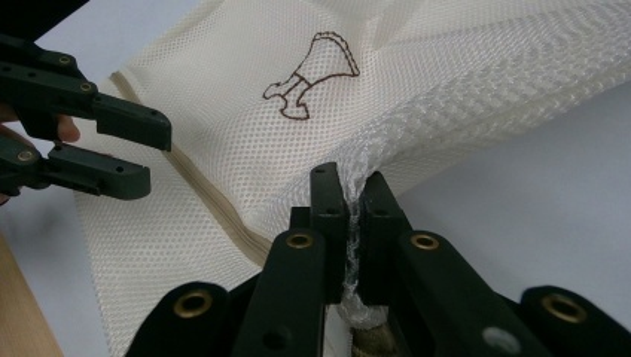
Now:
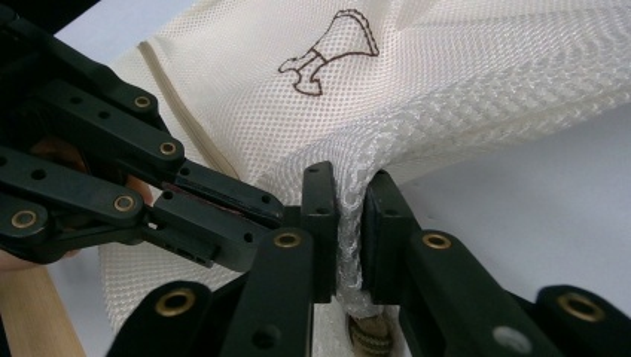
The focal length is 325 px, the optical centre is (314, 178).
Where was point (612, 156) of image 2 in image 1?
[552, 163]
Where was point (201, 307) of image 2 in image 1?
on the gripper
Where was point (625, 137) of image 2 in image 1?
[563, 145]
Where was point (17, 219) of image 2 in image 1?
moved
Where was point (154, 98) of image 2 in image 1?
moved
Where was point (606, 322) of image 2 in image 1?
on the gripper
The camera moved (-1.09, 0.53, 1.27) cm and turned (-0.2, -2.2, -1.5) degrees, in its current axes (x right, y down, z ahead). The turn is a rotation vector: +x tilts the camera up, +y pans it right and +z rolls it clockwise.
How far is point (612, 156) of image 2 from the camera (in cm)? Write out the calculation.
In image 1: (552, 163)
Lens distortion: small
Corrected for the turn = (552, 163) rotated by (0.2, 2.2, 1.5) degrees = (572, 168)
Disparity in x = 572 − 612 = -40 px
Pixels from centre = 572 − 314 = 258 px
Depth = (focal length × move right − pixels from centre × move ahead) ÷ disparity = (325 × (-1.09) − 258 × 1.27) ÷ (-40) = (-354.25 − 327.66) ÷ (-40) = -681.91 ÷ (-40) = 17.0 cm
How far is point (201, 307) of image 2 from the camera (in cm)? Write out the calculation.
In image 1: it moves with the camera, so can't triangulate
Estimated depth ≈ 5.3 cm
